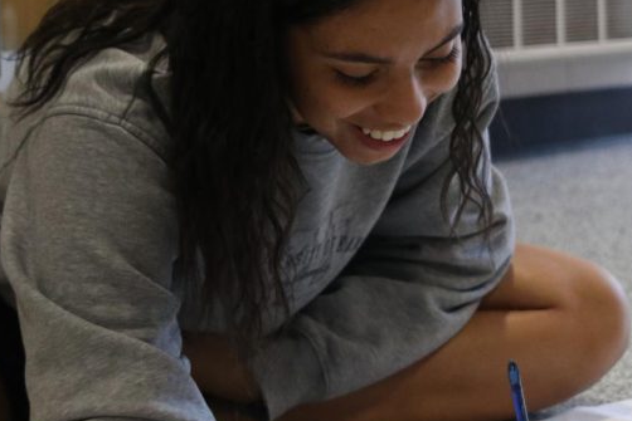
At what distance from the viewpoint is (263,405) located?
146 cm

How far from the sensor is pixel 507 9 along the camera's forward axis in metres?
3.27

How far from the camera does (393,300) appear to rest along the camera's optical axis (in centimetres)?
147

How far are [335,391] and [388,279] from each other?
4.2 inches

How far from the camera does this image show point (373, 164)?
1272 millimetres

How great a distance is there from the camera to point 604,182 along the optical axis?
307 centimetres

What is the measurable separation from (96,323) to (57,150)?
0.40 ft

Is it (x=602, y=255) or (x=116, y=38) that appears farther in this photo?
(x=602, y=255)

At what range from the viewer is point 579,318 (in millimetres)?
1553

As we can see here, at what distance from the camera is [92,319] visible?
1136 millimetres

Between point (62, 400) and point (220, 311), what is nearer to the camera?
point (62, 400)

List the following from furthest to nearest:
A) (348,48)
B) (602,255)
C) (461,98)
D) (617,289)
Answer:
1. (602,255)
2. (617,289)
3. (461,98)
4. (348,48)

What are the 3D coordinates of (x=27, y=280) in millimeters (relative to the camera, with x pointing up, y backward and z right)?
(-47, -1174, -194)

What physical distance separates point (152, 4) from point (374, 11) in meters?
0.25

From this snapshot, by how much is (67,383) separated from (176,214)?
0.14 meters

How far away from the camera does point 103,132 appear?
1168 millimetres

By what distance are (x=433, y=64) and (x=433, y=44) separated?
0.04 metres

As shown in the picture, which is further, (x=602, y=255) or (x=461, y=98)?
(x=602, y=255)

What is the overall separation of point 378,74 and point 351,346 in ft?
1.32

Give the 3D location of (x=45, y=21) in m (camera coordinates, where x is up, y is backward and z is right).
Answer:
(0.14, -1.32, -0.20)

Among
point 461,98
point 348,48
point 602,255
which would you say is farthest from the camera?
point 602,255

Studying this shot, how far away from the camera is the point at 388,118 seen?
1.11m

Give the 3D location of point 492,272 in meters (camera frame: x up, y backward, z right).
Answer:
(-0.05, -1.51, 0.15)
